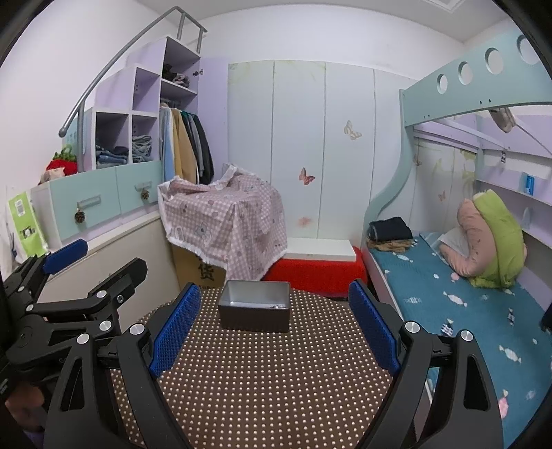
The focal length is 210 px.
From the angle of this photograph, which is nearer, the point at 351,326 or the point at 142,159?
the point at 351,326

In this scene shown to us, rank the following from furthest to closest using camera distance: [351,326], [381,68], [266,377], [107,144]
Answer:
1. [381,68]
2. [107,144]
3. [351,326]
4. [266,377]

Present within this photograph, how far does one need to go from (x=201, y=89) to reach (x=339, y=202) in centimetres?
146.4

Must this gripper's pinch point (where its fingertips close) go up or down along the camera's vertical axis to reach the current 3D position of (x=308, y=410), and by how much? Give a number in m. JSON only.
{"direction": "down", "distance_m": 0.234}

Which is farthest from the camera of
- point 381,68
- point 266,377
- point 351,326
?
point 381,68

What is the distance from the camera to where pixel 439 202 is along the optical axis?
1.426m

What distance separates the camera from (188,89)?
127.2 cm

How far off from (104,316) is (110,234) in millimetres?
929

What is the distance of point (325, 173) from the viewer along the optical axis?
1.573 meters

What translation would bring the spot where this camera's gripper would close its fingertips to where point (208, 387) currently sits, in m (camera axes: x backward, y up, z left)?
(-0.143, -0.222, 0.106)

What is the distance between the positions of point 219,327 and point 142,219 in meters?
0.852

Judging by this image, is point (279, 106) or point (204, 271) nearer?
point (204, 271)

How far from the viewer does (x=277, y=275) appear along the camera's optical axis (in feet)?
4.899

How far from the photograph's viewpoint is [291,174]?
1621 mm

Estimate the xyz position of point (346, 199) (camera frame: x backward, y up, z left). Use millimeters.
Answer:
(-1609, 244, -589)

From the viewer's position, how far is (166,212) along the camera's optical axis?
3.449 ft

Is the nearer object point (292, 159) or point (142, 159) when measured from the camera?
point (142, 159)

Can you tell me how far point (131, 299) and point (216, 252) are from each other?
49.6 cm

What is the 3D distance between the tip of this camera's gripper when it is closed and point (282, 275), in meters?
1.387

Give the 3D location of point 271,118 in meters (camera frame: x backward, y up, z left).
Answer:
(-1.496, 0.860, 0.003)

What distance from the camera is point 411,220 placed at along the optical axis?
1538mm

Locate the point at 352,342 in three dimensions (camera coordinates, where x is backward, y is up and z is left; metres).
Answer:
(-0.364, -0.224, -0.161)

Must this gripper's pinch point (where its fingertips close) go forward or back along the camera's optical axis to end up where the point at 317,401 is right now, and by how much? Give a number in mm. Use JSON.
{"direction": "forward", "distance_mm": 118}

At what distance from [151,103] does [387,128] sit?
1.689 m

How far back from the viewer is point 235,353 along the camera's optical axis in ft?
1.147

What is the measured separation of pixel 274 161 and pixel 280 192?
246 mm

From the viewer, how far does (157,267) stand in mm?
1039
